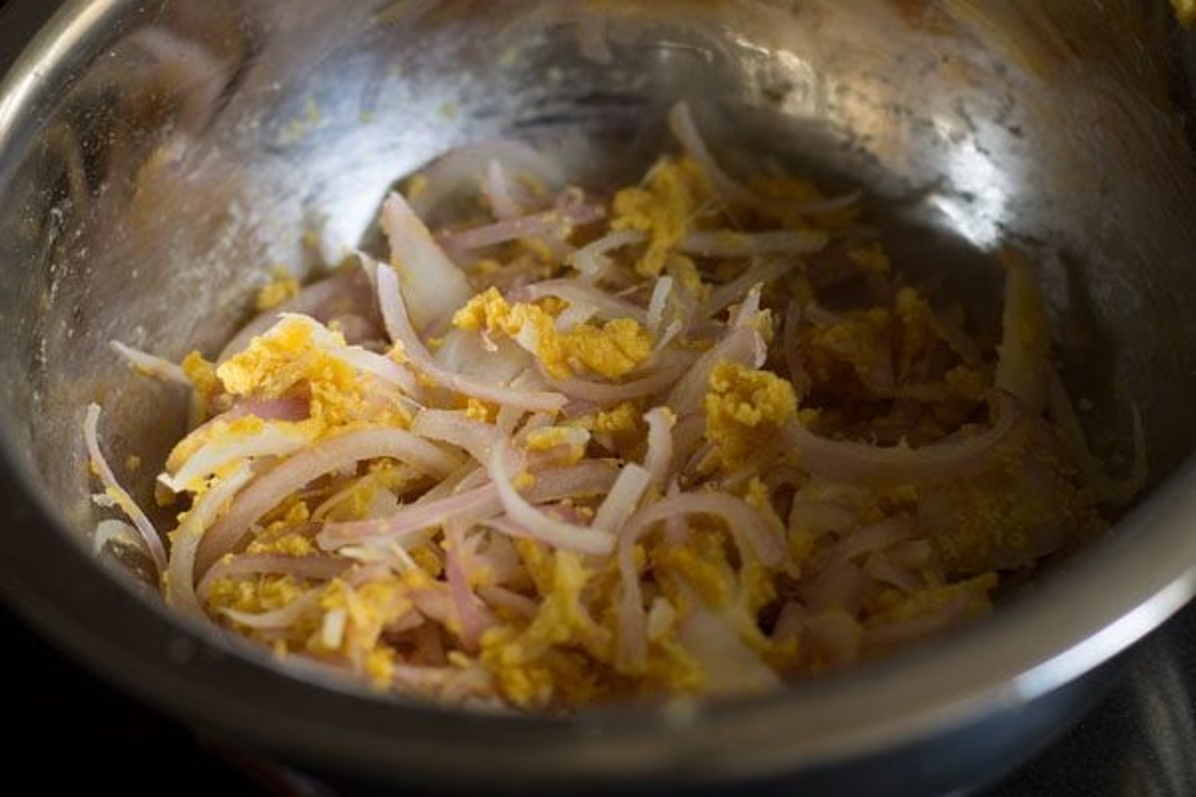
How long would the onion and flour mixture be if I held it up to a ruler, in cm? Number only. 15.8
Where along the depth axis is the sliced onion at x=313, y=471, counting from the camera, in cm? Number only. 34.8
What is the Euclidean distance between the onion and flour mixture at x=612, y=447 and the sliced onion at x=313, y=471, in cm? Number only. 4.6
